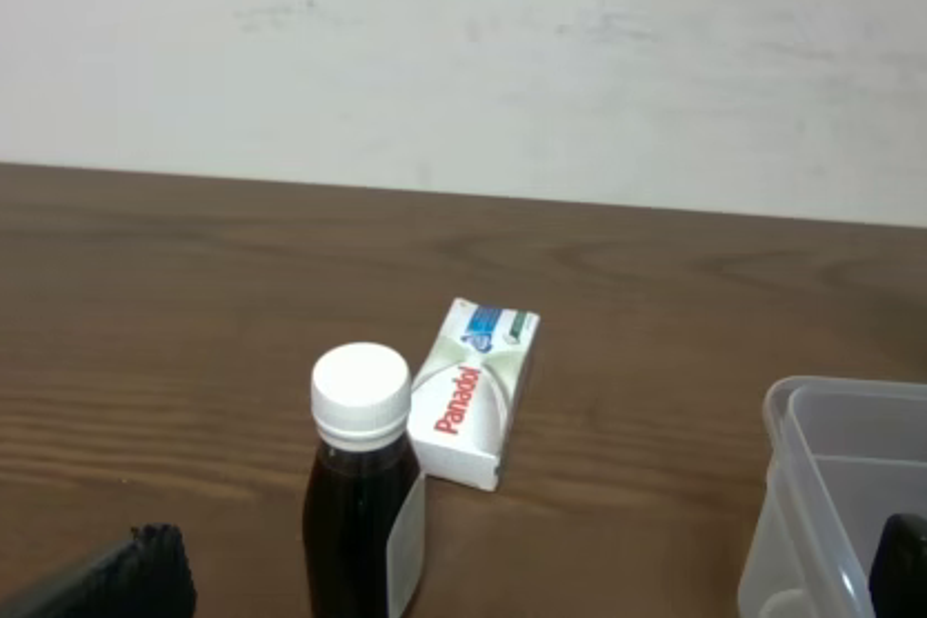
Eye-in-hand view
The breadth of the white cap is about 29 mm.
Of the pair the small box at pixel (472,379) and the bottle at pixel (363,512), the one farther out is the small box.
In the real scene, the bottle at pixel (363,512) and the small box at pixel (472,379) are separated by 136 mm, point to point.
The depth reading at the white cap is 221 mm.
